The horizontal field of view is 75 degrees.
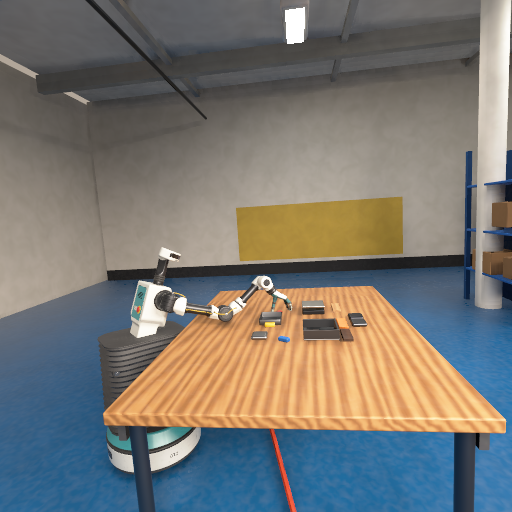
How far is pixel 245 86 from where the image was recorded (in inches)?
289.24

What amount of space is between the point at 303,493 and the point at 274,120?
23.209ft

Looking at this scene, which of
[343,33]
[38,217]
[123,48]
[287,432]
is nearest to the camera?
[287,432]

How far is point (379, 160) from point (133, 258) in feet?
20.307

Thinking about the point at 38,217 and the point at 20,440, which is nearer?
the point at 20,440

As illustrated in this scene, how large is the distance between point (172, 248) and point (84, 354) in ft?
14.885

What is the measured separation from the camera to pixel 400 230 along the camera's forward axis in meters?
7.333

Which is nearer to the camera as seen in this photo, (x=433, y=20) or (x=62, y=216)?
(x=433, y=20)

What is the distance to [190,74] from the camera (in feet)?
19.270

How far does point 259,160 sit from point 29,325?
5373 mm

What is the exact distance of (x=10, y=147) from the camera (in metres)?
5.793

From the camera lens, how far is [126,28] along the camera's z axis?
4958 mm

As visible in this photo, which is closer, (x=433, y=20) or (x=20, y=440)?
(x=20, y=440)

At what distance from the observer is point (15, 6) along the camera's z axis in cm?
430.8

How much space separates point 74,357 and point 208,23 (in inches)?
194.98

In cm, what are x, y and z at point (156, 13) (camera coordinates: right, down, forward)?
(-139.4, -339.7, 464.4)

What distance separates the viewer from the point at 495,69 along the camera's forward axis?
3.975 m

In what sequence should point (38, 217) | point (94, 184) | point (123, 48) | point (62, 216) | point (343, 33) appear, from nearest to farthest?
point (343, 33) < point (123, 48) < point (38, 217) < point (62, 216) < point (94, 184)

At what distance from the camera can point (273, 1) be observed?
4547 millimetres

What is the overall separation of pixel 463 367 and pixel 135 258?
23.688 ft

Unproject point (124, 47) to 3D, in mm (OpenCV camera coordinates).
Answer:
(-2179, -3454, 5493)

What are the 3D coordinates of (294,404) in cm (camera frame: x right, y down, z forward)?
(13.2, 50.8, 113.4)

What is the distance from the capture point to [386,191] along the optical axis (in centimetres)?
727.9
